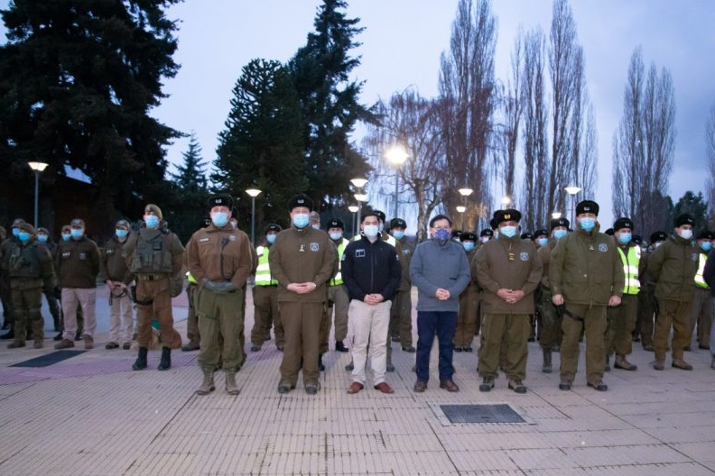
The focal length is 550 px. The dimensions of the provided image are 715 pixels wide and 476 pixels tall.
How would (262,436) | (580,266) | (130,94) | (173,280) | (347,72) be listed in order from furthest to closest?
(347,72)
(130,94)
(173,280)
(580,266)
(262,436)

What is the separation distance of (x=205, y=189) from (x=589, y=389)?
84.4 feet

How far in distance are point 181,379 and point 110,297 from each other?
2691 mm

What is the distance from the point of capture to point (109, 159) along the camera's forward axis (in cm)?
2477

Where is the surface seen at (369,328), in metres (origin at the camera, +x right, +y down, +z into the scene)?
(0.14, 1.05, 6.40)

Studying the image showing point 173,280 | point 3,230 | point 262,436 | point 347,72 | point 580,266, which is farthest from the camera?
point 347,72

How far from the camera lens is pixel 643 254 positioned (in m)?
10.7

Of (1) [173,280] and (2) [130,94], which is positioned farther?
(2) [130,94]

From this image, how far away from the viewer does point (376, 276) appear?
248 inches

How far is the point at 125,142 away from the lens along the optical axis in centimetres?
2541

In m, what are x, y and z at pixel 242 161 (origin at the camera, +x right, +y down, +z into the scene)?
(-6.16, -4.07, 29.67)

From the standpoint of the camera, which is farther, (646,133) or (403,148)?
(646,133)

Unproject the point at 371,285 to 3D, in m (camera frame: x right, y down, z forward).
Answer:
(0.16, 0.54, 6.28)

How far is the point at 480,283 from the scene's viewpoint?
6.61 metres

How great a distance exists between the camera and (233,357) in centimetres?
614

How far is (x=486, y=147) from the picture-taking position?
89.0 ft

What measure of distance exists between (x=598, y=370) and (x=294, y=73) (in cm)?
3728

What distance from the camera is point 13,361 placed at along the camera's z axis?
25.3 ft

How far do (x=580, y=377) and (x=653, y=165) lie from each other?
30.1 metres

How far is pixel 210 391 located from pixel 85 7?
2495cm

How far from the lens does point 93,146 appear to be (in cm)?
2467

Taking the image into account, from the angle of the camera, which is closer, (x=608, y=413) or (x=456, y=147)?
(x=608, y=413)

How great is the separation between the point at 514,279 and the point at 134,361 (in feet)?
17.4
